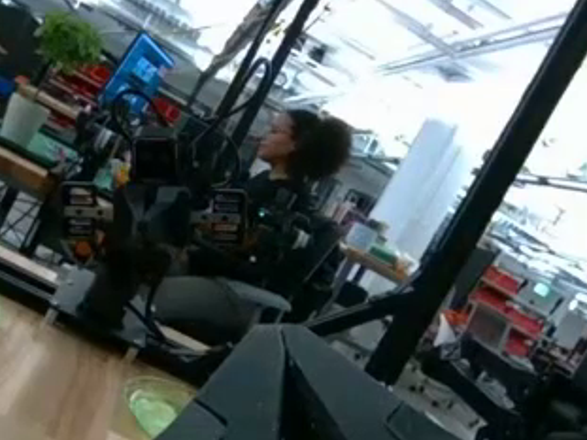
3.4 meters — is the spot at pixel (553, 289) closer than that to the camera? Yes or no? No
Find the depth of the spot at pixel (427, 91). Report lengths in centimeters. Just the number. 506.7
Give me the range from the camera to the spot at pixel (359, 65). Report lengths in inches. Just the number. 199.8
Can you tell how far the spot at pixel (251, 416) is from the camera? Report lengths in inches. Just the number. 2.7
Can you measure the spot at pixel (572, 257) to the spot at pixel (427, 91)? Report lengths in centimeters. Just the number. 170.4
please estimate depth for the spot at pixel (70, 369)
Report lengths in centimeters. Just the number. 62.7
